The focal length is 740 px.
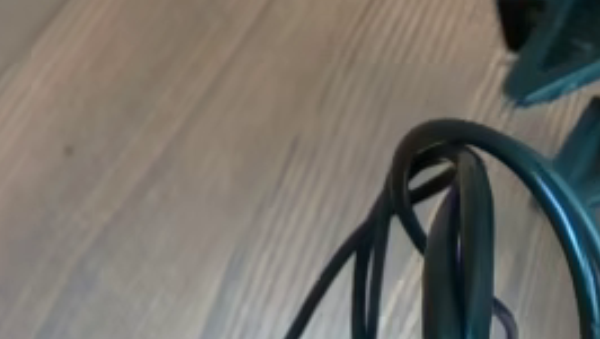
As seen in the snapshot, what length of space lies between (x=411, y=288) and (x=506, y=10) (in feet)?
0.704

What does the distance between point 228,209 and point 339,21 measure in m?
0.199

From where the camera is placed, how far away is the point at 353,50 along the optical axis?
0.635 meters

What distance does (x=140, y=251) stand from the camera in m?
0.567

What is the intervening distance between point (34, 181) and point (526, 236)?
376 millimetres

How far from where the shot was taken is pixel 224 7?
68.3cm

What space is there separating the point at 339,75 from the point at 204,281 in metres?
0.201

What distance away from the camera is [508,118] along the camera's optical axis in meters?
0.571

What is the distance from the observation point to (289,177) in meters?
0.577

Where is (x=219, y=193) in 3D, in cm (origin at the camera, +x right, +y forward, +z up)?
(-5.6, 58.1, -1.8)

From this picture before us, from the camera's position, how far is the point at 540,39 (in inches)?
10.48

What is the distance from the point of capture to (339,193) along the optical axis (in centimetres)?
56.2

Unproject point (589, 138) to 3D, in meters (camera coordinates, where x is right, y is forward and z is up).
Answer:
(0.133, 0.320, 0.014)

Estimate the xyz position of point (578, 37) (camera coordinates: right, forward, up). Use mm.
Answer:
(104, 261, 50)

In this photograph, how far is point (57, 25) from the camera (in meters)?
0.702

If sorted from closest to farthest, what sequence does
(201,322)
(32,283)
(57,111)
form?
(201,322) < (32,283) < (57,111)

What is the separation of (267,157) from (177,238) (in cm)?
9.0

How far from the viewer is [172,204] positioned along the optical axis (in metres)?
0.583

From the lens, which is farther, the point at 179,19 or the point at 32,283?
the point at 179,19

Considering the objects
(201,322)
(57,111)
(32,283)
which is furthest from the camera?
(57,111)

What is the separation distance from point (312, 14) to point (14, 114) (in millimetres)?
254
